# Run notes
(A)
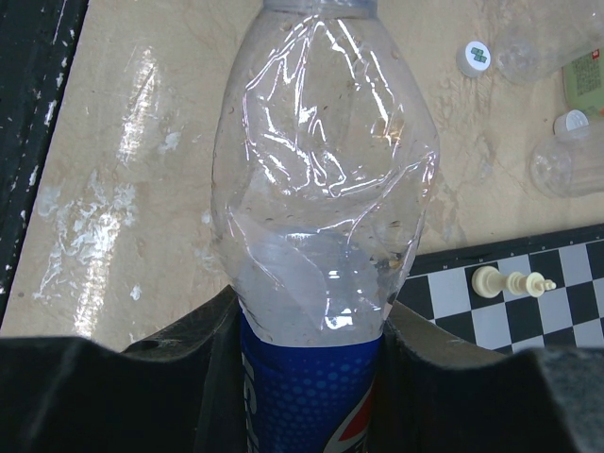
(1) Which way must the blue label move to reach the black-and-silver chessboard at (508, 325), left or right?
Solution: right
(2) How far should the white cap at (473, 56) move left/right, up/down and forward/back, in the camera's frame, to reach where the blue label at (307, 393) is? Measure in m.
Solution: left: 0.151 m, down: 0.199 m and back: 0.253 m
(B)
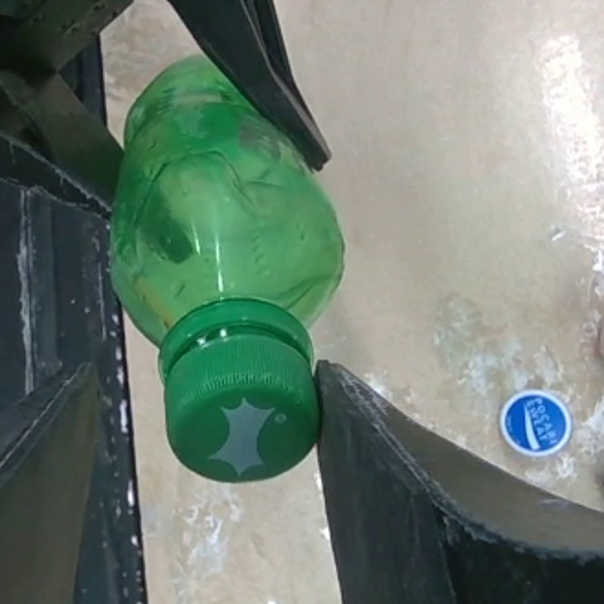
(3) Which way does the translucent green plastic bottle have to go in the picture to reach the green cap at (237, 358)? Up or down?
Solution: down
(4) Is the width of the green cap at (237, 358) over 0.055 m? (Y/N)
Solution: N
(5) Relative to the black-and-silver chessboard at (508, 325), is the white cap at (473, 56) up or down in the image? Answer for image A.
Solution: up
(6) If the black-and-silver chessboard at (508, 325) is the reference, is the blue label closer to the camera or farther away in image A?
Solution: closer
